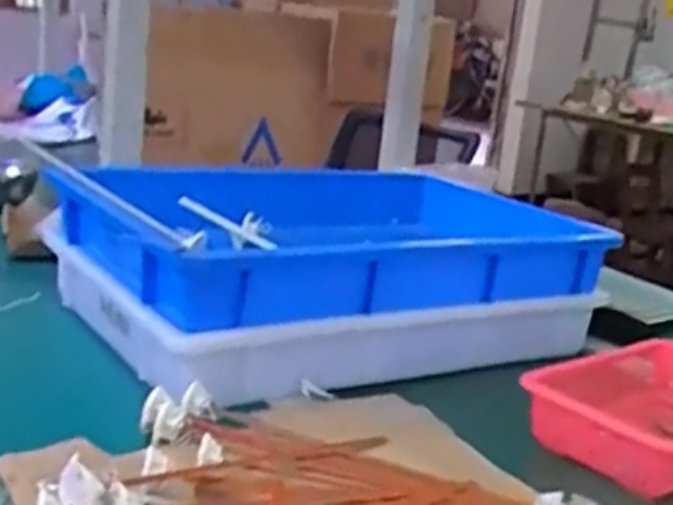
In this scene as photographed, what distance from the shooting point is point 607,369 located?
91.7 centimetres

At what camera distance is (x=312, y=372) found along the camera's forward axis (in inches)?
36.89

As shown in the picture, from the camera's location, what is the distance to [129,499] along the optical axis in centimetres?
59.0

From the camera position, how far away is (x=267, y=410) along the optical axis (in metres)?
0.831

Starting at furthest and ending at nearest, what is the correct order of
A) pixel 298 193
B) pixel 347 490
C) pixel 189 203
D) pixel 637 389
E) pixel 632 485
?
1. pixel 298 193
2. pixel 189 203
3. pixel 637 389
4. pixel 632 485
5. pixel 347 490

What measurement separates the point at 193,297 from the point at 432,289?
247 millimetres

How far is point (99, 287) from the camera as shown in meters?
0.943

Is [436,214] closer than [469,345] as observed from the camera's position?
No

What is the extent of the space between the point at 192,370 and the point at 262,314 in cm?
8.1

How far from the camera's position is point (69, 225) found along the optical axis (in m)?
0.989

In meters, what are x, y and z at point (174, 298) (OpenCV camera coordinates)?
(-0.146, 0.042, 0.838)

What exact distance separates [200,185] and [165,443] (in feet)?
1.573

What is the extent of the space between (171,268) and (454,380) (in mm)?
381

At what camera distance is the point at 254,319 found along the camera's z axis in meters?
0.839

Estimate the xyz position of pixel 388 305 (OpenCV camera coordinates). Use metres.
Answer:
(0.051, 0.052, 0.907)

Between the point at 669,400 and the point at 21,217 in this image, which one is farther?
the point at 21,217

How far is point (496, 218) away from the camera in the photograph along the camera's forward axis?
1352 millimetres

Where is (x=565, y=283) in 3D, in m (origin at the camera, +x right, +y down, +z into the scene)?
(0.261, 0.035, 1.046)

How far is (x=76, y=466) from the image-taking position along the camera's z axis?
596 mm

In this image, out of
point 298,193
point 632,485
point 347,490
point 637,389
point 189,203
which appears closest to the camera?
point 347,490

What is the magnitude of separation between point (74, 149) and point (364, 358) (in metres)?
1.563

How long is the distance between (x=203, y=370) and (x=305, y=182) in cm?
45.8
